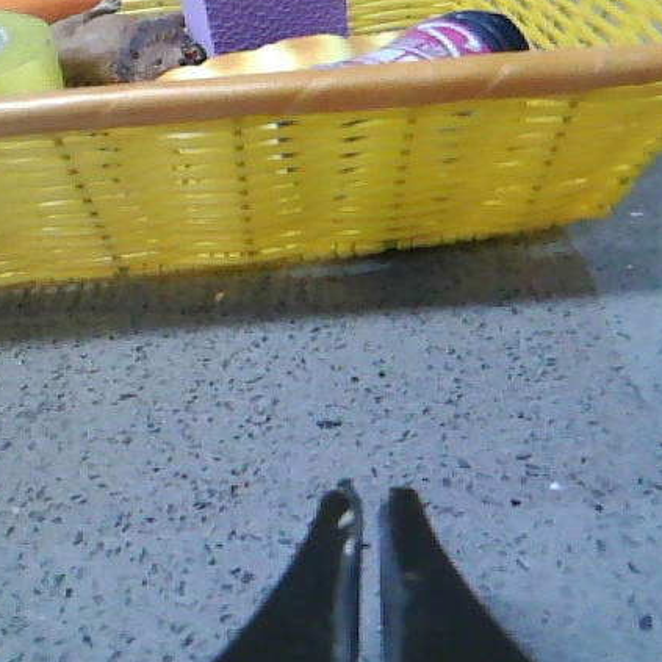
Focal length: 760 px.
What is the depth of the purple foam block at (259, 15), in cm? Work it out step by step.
Real size ≈ 6.9 cm
Edge pixels: (185, 15), (346, 15)
Size in the image = 346 - 185 = 161 px
Distance = focal length × real size / size in the image = 760 × 6.9 / 161 = 32.6 cm
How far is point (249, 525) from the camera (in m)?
0.167
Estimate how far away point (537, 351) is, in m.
0.211
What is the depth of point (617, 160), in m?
0.213
